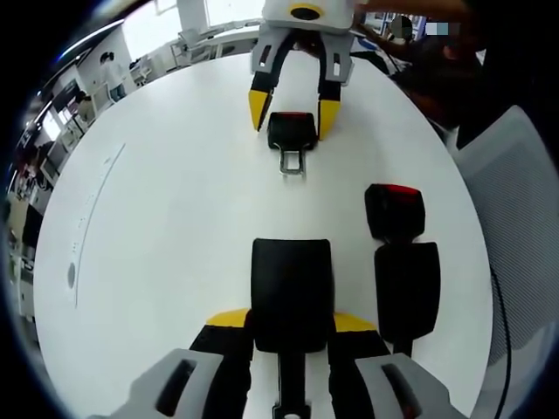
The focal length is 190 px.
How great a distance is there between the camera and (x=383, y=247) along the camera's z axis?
12.3cm

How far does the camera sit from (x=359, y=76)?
0.297 m

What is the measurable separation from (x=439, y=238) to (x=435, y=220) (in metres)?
0.021

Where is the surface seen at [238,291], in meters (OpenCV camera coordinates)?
(-0.039, 0.053, 0.134)

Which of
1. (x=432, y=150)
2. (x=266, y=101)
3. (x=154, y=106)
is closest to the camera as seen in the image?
(x=266, y=101)

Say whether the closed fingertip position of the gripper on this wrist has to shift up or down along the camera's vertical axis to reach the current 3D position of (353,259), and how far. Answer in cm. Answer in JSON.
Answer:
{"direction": "up", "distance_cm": 2.9}

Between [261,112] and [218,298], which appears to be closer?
[218,298]

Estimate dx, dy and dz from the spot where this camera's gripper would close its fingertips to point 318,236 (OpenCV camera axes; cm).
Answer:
(2.2, -4.7, 3.5)

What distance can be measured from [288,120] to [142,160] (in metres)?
0.215

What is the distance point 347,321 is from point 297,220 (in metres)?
0.093

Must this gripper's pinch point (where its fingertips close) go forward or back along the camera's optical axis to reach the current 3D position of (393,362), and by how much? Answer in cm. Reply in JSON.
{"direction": "back", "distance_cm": 6.8}

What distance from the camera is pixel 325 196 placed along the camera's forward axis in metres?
0.166

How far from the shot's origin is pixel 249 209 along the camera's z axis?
16.2cm

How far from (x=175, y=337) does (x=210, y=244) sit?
9.2 cm

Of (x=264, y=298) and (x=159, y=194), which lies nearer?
(x=264, y=298)

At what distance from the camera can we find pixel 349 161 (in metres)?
0.183

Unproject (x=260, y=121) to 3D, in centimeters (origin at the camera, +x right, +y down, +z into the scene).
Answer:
(-3.1, -11.7, 18.8)

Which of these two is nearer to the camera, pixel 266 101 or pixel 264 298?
pixel 264 298

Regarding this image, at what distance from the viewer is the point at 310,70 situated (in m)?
0.299

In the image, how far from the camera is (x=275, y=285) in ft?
0.327

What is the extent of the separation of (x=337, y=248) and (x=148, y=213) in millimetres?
197

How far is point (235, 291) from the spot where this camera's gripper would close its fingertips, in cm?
4.9

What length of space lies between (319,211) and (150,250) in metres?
0.169

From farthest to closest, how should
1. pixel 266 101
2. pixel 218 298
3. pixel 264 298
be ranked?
pixel 266 101
pixel 218 298
pixel 264 298

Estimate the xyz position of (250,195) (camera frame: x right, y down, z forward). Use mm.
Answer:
(-35, -26, 167)

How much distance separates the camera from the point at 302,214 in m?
0.159

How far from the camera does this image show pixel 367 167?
0.594 feet
